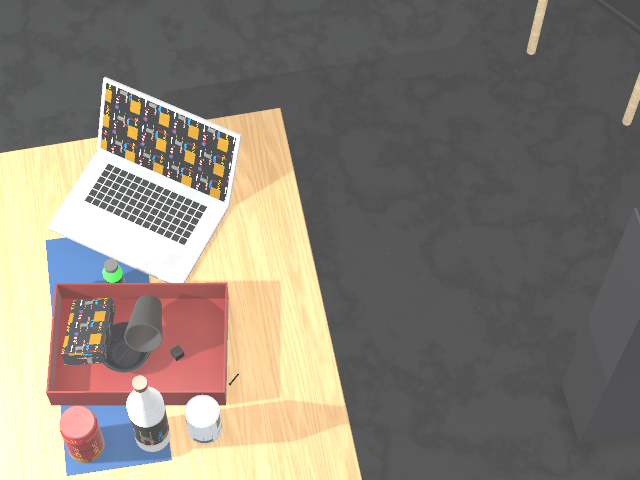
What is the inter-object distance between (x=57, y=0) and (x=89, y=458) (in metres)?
2.060

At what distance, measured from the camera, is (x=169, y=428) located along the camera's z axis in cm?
320.6

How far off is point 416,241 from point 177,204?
1114mm

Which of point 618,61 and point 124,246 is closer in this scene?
point 124,246

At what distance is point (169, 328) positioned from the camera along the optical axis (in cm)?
333.6

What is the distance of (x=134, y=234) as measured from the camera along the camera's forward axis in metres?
3.435

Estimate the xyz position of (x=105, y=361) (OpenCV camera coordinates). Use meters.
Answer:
(-0.459, 0.260, 3.203)

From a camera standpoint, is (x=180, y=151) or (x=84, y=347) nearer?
(x=84, y=347)

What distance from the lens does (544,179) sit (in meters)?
4.499

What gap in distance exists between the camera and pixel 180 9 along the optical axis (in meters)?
4.772

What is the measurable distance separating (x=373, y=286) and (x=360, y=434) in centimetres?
45.4

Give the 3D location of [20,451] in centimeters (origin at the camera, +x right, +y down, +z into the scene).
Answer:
(-64.2, 45.3, 320.4)

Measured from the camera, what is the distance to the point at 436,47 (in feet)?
15.473

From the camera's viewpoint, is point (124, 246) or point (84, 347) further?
point (124, 246)

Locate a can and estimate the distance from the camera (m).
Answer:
[203, 419], 3.126 m

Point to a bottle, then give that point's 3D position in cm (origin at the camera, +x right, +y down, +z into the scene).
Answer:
(148,416), at (-34.8, 35.8, 303.4)

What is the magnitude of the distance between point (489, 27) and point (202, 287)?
5.961 ft

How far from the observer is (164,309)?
3.358 meters

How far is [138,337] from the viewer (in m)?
3.264
